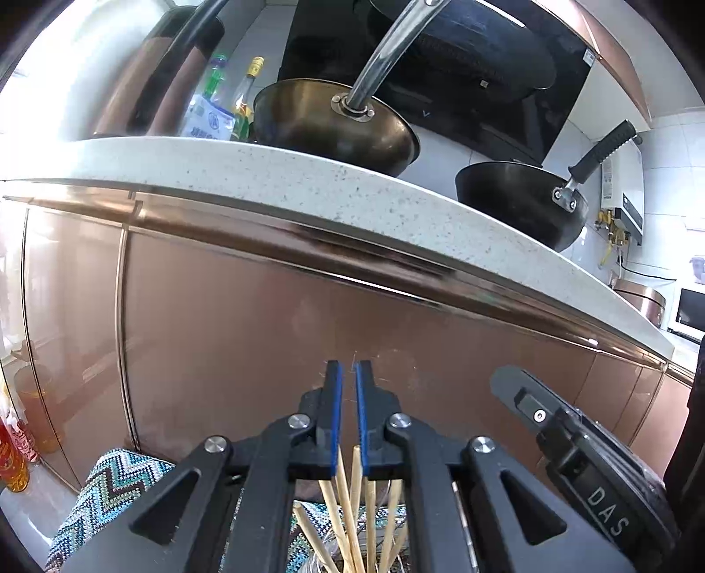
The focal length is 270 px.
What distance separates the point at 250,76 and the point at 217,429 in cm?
68.5

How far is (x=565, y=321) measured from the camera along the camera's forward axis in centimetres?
22.9

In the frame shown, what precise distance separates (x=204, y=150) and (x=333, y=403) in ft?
0.648

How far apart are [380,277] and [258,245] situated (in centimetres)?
9.4

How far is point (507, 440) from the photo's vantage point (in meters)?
0.259

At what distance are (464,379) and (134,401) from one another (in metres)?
0.347

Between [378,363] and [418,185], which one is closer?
[378,363]

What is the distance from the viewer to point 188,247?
185mm

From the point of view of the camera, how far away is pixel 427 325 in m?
0.214

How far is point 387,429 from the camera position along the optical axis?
7.2 centimetres

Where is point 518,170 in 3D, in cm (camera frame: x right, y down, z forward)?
(29.6, -22.0, 36.7)

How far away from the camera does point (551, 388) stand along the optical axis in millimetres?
250

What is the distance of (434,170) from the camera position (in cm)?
74.4

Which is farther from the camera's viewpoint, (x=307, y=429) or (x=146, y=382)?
(x=146, y=382)

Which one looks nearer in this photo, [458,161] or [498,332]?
[498,332]

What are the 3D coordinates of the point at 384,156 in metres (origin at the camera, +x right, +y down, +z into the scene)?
(0.058, -0.232, 0.405)

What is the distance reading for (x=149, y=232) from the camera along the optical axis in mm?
179
